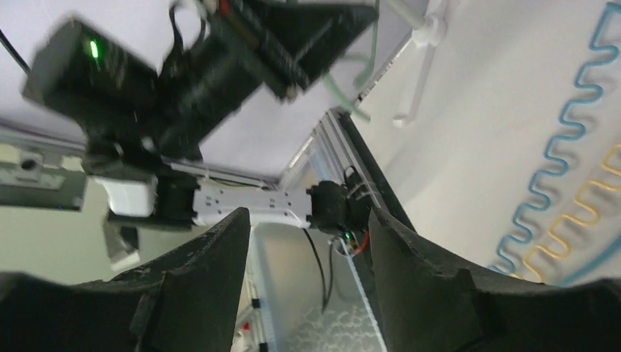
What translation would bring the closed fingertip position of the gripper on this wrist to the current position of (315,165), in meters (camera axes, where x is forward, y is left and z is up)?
(0.673, -0.007, 0.045)

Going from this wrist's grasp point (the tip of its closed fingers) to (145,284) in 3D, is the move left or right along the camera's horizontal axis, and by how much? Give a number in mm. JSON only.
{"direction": "left", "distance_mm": 32}

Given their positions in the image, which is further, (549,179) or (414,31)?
(414,31)

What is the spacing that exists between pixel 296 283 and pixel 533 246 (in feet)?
1.755

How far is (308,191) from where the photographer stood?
564mm

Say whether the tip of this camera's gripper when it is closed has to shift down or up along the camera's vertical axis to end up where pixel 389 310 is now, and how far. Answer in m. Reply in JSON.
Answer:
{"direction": "down", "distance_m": 0.031}

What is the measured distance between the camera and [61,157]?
0.681m

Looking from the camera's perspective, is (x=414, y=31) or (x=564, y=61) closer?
(x=564, y=61)

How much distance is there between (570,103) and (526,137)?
0.062m

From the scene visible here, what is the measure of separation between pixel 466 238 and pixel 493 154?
13.2 centimetres

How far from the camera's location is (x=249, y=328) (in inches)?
35.75

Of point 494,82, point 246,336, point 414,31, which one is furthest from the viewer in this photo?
point 246,336

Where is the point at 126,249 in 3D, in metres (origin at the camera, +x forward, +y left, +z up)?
(0.728, 0.434, -0.171)

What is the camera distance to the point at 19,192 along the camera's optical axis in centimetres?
61.4

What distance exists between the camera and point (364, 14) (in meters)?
0.247

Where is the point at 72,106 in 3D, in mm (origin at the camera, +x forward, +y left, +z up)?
(199, 153, 44)

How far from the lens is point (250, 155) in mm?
866

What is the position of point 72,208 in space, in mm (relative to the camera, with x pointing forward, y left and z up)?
(651, 503, -68)

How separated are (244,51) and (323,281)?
0.591 metres

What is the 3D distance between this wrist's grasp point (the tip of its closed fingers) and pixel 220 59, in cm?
14.5

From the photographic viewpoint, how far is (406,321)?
9.2cm

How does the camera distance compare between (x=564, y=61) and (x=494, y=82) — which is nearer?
(x=564, y=61)

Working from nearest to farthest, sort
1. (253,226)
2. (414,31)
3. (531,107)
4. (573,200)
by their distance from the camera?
1. (573,200)
2. (531,107)
3. (414,31)
4. (253,226)

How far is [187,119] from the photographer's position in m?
0.248

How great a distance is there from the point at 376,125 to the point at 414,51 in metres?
0.159

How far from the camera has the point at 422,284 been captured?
0.258 ft

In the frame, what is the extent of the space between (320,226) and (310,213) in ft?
0.101
